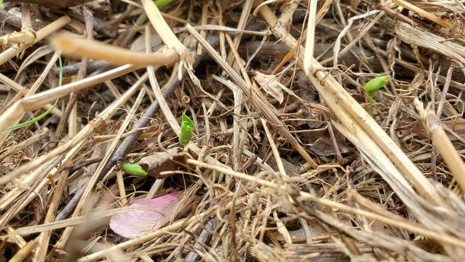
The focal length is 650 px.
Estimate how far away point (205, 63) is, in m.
0.204
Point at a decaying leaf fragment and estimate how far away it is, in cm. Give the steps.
Pixel: (161, 162)
Opposite edges: (142, 167), (181, 157)
Size in the image = √((181 - 142)² + (167 - 157)²) = 40 px
Physical size ≈ 1.1 cm
Distance = focal length · physical size / size in the image = 650 · 1.1 / 40 = 17.9 cm
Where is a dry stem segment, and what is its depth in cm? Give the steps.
Pixel: (355, 112)
Opposite edges: (260, 10), (440, 204)
Size in the image = √((440 - 260)² + (204 - 10)²) = 265 px
Physical size ≈ 6.8 cm
Distance = focal length · physical size / size in the image = 650 · 6.8 / 265 = 16.7 cm
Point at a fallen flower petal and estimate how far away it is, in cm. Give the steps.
Pixel: (145, 217)
Opposite edges: (113, 231), (183, 191)
Size in the image = √((183 - 113)² + (231 - 191)²) = 81 px
Physical size ≈ 2.1 cm
Distance = focal length · physical size / size in the image = 650 · 2.1 / 81 = 16.9 cm
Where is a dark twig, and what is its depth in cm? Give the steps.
Pixel: (132, 137)
Opposite edges: (59, 219), (216, 37)
Size in the image = √((216 - 59)² + (219 - 37)²) = 240 px
Physical size ≈ 6.7 cm
Distance = focal length · physical size / size in the image = 650 · 6.7 / 240 = 18.1 cm
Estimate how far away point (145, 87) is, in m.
0.198
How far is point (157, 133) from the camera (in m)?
0.186
